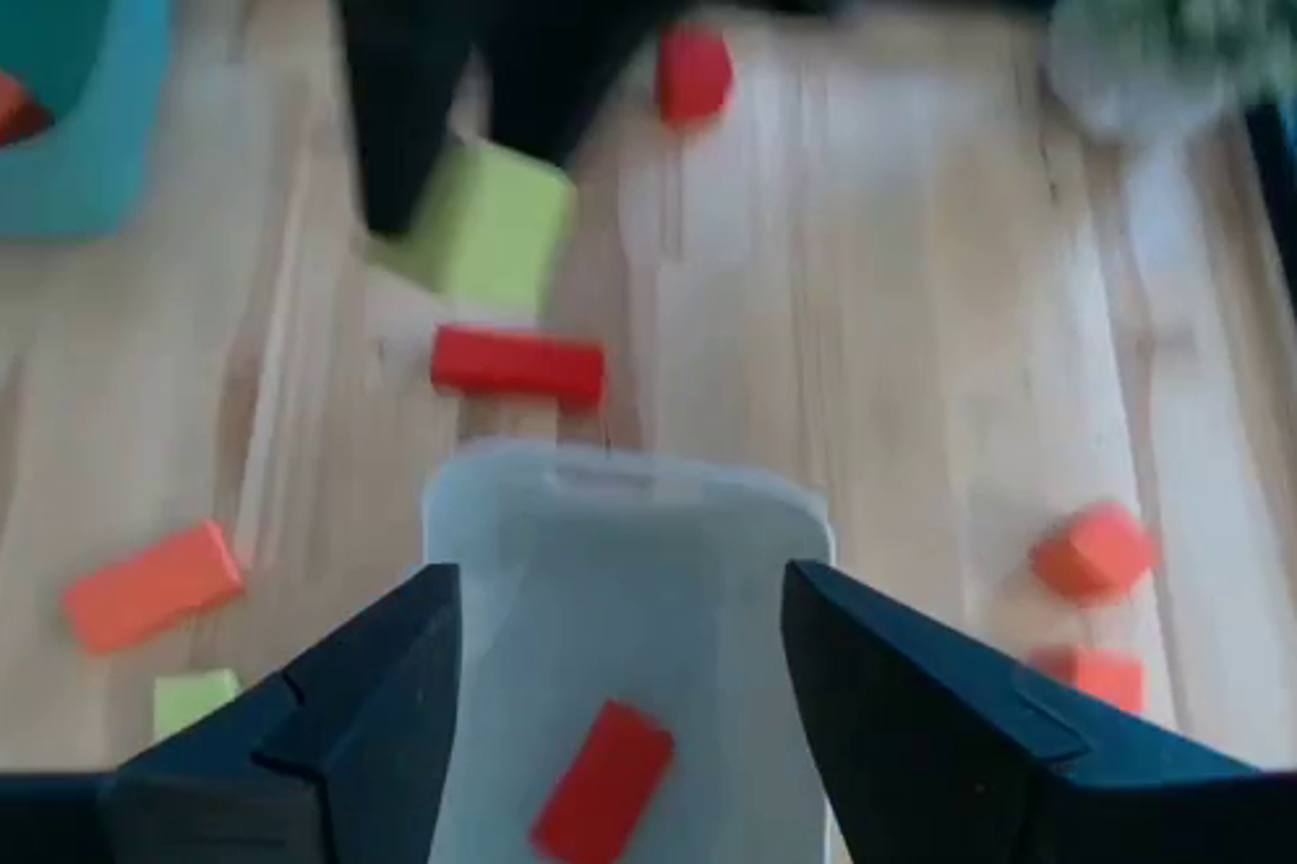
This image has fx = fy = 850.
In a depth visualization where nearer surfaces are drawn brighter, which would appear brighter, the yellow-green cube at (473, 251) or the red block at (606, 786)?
the yellow-green cube
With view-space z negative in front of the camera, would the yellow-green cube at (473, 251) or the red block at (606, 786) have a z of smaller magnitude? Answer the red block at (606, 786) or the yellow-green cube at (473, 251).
the yellow-green cube
